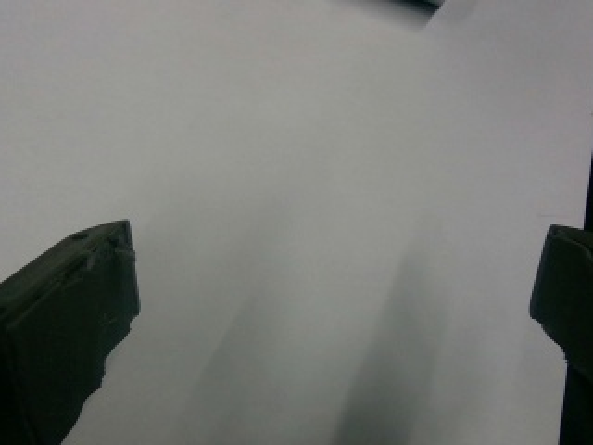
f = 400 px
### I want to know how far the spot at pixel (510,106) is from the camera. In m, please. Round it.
0.20

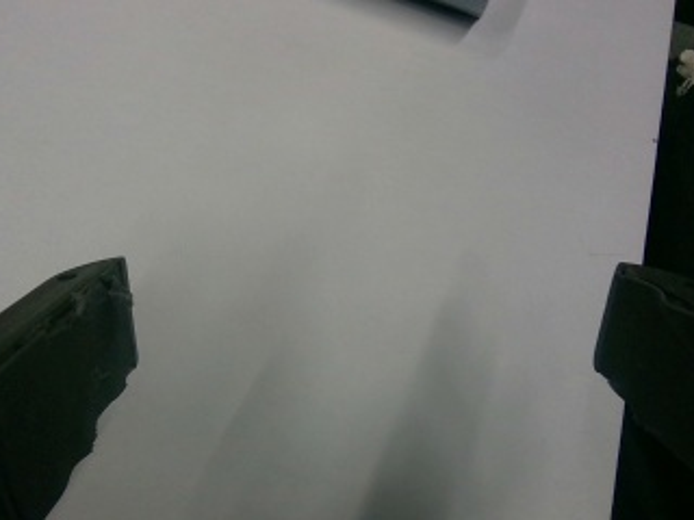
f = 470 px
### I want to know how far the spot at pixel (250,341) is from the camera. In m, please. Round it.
0.14

